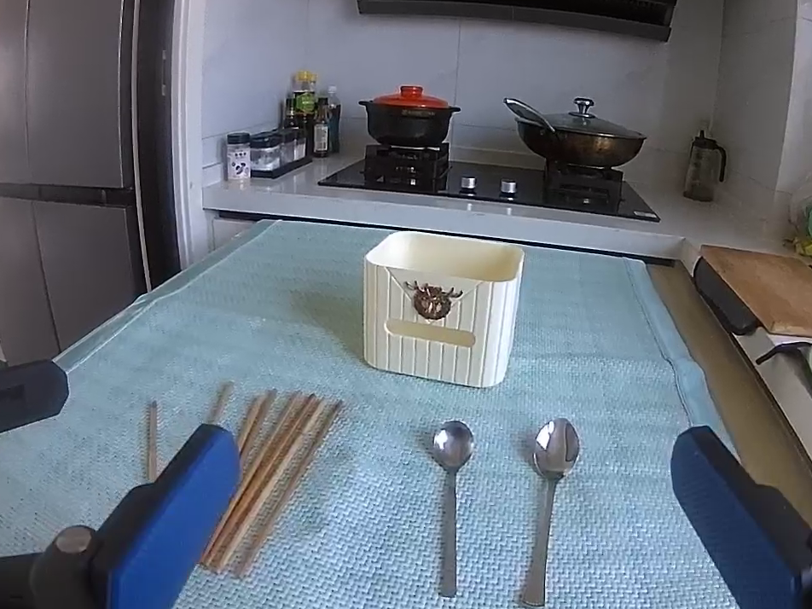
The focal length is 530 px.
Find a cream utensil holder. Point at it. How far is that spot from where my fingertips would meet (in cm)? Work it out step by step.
Where the fingertips would meet: at (457, 417), depth ≈ 12.9 cm
Cream utensil holder: at (440, 299), depth ≈ 52.8 cm
Ahead = object depth − fingertip depth = 52.8 − 12.9 = 39.9 cm
Right of the fingertips ≈ -1.4 cm
Down from the fingertips ≈ -0.9 cm
Distance = √(ahead² + right² + down²) = √(39.9² + (-1.4)² + (-0.9)²) = 39.9 cm
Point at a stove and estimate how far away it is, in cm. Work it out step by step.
Pixel: (430, 172)
Edge pixels: (358, 162), (636, 193)
Apparent size = √((636 − 358)² + (193 − 162)²) = 280 px
Real size ≈ 70.8 cm
Depth = focal length × real size / apparent size = 530 × 70.8 / 280 = 134.0 cm
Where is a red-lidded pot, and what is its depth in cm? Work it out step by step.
Pixel: (411, 118)
Edge pixels: (367, 114), (450, 118)
Apparent size = √((450 − 367)² + (118 − 114)²) = 83 px
Real size ≈ 20.4 cm
Depth = focal length × real size / apparent size = 530 × 20.4 / 83 = 130.3 cm
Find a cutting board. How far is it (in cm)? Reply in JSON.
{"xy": [785, 292], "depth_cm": 65.9}
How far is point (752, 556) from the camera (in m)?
0.072
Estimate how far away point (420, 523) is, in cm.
37.3
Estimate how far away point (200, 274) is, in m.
0.781
